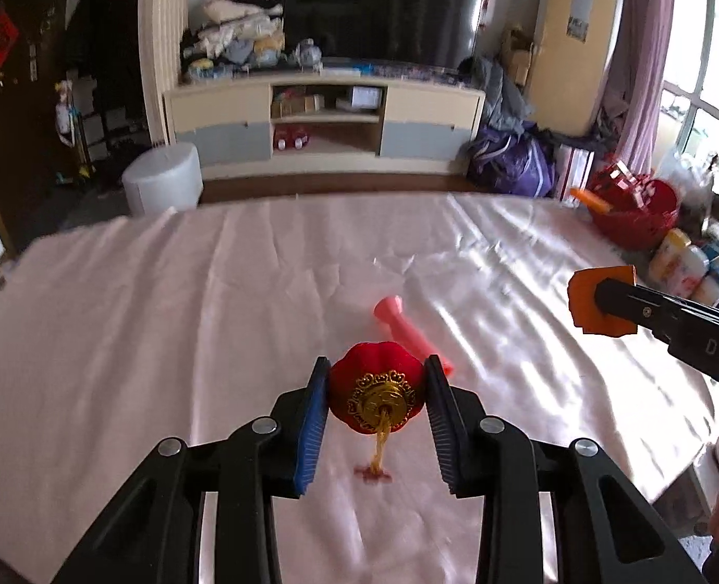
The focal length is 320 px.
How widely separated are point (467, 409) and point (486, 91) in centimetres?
176.1

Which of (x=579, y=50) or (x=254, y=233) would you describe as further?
(x=579, y=50)

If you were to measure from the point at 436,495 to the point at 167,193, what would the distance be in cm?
113.7

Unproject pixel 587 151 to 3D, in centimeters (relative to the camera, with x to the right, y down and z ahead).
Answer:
(120.8, -74.9, 127.8)

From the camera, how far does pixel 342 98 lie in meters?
1.299

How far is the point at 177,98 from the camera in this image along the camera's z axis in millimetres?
1028

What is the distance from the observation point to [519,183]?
1.350 metres

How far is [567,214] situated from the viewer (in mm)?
499

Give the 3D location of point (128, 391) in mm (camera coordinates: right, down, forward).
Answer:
(-204, 88, 219)

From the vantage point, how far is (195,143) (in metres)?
1.190

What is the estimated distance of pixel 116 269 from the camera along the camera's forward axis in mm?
324

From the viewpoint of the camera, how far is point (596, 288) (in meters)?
0.141

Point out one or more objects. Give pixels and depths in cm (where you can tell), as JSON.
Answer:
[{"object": "TV cabinet", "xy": [326, 121]}, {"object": "red lantern ornament", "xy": [377, 384], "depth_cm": 10.1}, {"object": "pink tablecloth", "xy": [169, 314], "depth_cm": 28.5}, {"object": "horn", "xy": [405, 326], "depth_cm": 28.5}, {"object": "white stool", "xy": [162, 183], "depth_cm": 89.4}]

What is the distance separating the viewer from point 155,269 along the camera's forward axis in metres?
0.328

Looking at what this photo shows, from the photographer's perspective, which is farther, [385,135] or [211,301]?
[385,135]

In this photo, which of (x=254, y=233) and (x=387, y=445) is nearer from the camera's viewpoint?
(x=387, y=445)

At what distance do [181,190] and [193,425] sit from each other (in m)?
1.027

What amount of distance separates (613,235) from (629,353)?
271mm
